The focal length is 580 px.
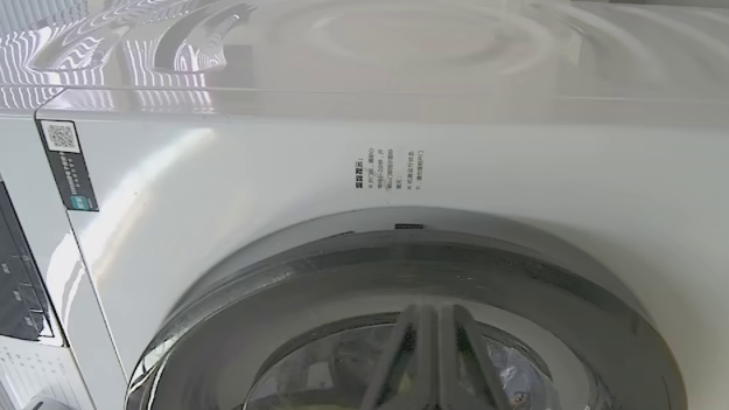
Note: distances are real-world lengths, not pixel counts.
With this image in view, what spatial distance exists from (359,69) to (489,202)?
141 millimetres

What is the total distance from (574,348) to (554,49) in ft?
0.80

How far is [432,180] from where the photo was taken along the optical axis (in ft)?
1.19

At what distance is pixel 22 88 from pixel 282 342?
249mm

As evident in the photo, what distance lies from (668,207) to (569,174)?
0.07 meters

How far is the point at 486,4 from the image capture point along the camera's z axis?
60.6 centimetres

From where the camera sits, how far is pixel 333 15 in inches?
21.81

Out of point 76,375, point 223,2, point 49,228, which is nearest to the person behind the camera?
point 49,228

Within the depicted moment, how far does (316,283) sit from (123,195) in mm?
140

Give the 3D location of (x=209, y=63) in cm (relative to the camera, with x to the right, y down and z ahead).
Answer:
(-11.3, -10.4, 44.2)

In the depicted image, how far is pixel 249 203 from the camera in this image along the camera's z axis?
1.252 feet

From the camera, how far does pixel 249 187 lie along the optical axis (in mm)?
375

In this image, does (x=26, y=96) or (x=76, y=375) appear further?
(x=76, y=375)

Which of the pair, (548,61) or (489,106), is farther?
(548,61)

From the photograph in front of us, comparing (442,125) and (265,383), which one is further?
(265,383)

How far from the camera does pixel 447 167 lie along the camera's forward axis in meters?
0.36

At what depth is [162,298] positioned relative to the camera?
42.6cm

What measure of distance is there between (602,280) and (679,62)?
0.21 meters

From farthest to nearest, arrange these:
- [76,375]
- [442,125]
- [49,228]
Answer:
[76,375]
[49,228]
[442,125]

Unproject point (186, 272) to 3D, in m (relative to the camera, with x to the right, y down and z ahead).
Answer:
(-0.123, 0.049, 0.412)

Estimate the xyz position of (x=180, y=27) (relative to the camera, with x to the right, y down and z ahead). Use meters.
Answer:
(-0.159, -0.155, 0.525)

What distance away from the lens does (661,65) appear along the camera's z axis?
427 mm

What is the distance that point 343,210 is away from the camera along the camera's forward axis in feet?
1.24
